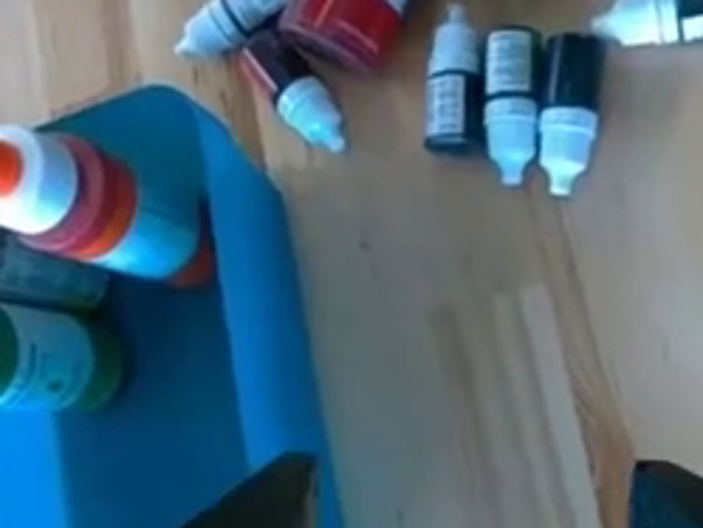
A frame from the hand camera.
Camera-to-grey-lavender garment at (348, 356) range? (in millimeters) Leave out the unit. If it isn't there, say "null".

null

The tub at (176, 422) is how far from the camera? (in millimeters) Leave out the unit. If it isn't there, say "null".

334

